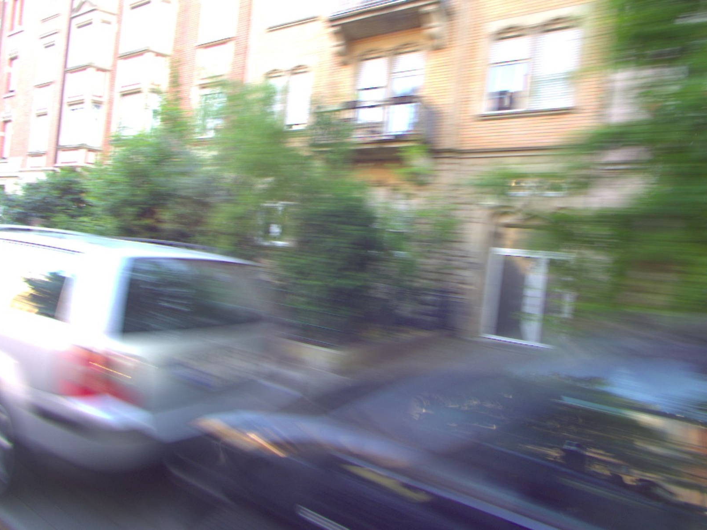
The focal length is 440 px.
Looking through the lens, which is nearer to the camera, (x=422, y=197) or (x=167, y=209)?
(x=167, y=209)

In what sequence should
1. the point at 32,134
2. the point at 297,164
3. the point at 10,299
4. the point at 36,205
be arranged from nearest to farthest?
1. the point at 10,299
2. the point at 297,164
3. the point at 36,205
4. the point at 32,134

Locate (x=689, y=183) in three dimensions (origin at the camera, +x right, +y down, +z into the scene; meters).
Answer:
(2.76, -0.64, 3.65)

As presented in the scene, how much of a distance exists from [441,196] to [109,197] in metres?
7.66

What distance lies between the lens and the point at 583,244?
4498 mm

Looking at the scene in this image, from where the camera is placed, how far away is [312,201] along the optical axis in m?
6.39

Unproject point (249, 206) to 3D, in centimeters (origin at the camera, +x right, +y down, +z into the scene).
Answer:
(-151, -82, 633)

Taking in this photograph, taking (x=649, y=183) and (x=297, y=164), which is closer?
(x=649, y=183)

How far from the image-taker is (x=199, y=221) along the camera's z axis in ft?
26.8

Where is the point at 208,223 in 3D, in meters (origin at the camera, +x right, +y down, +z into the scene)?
(-2.69, -0.74, 8.07)

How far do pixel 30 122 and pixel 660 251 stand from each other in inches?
1136

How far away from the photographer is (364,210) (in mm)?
6233

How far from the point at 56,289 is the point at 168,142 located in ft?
16.5

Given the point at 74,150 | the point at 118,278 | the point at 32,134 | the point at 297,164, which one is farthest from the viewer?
the point at 32,134

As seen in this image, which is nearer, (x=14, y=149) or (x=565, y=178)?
(x=565, y=178)

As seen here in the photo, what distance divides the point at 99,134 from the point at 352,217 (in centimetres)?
1903

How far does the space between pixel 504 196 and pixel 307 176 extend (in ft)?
13.5

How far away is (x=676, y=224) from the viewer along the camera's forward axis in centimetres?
395

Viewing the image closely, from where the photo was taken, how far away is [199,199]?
816 cm

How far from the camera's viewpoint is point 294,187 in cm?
595

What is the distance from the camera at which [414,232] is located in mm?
9908

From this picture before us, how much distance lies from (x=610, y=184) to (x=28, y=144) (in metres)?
28.2

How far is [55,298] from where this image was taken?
2782 mm
